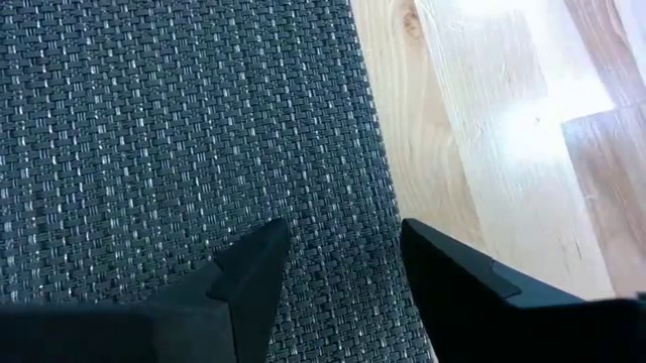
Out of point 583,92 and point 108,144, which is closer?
point 108,144

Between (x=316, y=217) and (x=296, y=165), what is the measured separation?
0.065ft

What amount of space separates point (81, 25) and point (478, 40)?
15.5cm

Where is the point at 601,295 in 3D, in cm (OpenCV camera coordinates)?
(10.8, 4.4, 12.6)

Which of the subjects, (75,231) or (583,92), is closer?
(75,231)

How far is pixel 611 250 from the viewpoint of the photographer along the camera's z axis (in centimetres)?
13.0

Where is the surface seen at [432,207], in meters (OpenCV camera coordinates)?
(0.041, 0.009, 0.123)

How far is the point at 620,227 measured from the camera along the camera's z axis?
132mm

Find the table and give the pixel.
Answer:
[485,131]

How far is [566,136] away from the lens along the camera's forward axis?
0.136 meters

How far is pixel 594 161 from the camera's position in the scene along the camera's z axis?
13.6 centimetres

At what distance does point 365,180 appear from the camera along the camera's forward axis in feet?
0.398

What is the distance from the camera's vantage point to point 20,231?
10.3cm

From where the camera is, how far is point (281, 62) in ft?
0.409

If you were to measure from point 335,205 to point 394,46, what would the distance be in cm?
6.9

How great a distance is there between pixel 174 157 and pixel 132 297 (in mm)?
47

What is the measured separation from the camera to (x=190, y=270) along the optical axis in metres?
0.108
